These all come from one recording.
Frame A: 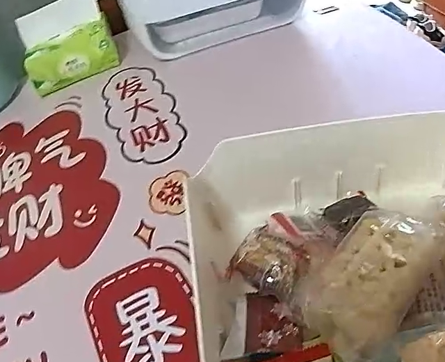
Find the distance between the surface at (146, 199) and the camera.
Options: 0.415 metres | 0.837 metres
0.415 metres
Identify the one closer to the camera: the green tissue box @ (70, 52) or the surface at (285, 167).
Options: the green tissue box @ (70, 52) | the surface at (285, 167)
the surface at (285, 167)
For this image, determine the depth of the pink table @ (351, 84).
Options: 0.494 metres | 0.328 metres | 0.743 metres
0.494 metres
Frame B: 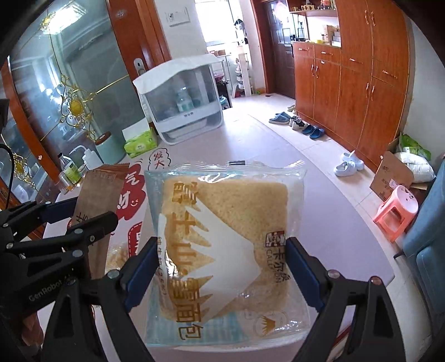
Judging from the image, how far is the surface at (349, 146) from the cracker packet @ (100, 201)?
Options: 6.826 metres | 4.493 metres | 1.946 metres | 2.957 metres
1.946 metres
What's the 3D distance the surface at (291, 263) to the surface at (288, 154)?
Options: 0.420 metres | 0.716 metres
0.420 metres
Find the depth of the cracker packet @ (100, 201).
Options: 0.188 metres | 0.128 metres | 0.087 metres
0.128 metres
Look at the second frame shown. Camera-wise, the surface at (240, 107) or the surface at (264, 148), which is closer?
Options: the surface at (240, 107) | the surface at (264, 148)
the surface at (264, 148)
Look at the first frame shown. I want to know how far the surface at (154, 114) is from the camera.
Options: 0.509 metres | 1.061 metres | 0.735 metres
0.509 metres
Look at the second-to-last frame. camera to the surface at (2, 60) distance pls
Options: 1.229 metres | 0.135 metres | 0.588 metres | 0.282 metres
0.588 metres
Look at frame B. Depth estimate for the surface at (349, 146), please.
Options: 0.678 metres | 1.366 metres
1.366 metres
